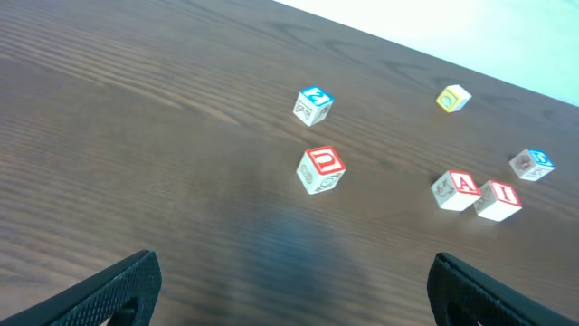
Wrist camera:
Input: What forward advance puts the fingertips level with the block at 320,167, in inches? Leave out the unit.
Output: 6.3
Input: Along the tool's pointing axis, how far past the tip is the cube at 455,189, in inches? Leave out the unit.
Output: 7.2
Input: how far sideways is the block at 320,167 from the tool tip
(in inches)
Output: 1.0 to the right
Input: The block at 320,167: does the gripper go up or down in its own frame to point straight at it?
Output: down
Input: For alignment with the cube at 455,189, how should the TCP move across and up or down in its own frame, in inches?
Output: 6.5 to the right / 3.2 down
